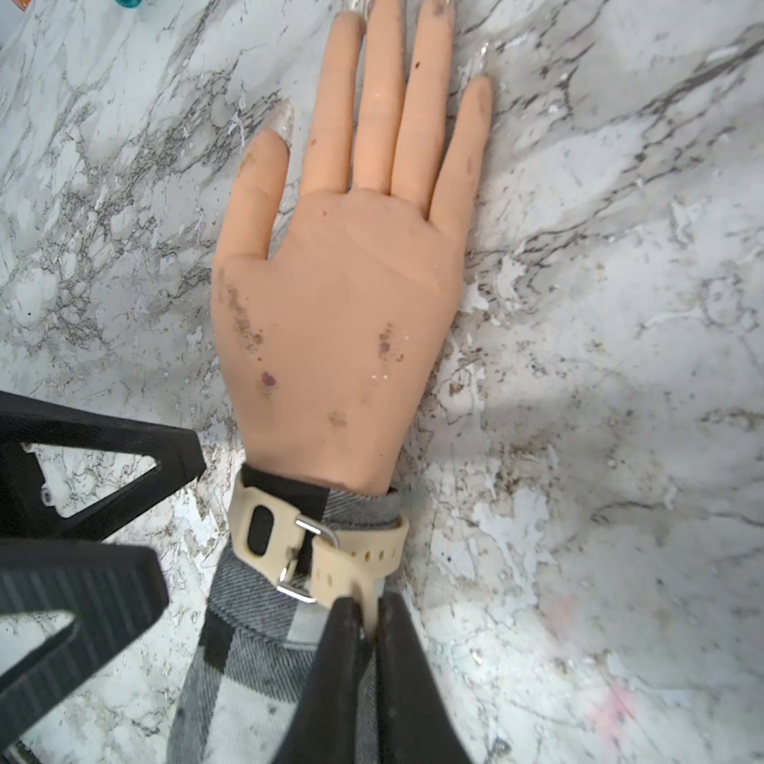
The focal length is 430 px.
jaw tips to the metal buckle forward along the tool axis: 0.027 m
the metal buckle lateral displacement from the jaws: left: 0.015 m
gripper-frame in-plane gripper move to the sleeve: left: 0.031 m; down: 0.035 m
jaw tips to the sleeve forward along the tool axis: 0.011 m
